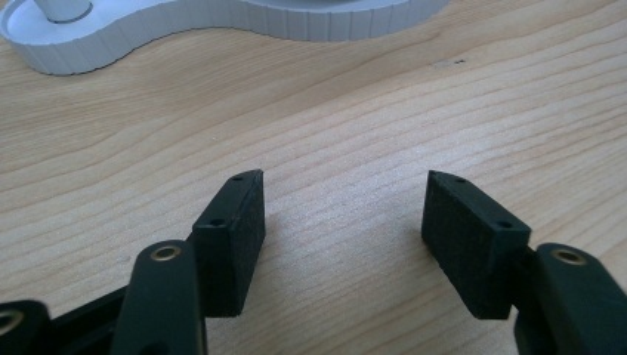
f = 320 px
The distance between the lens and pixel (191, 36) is 162 mm.
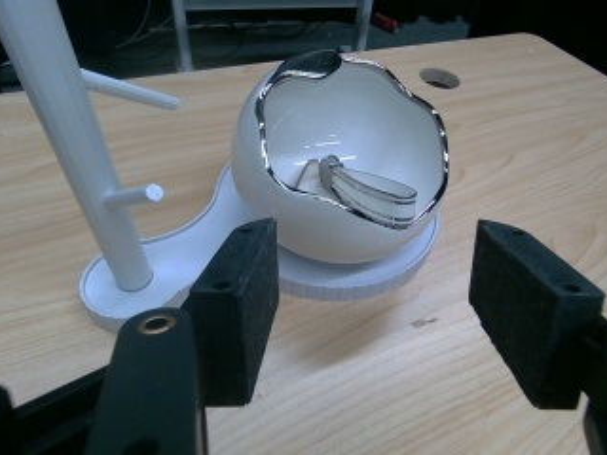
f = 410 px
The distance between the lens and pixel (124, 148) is 356 mm.
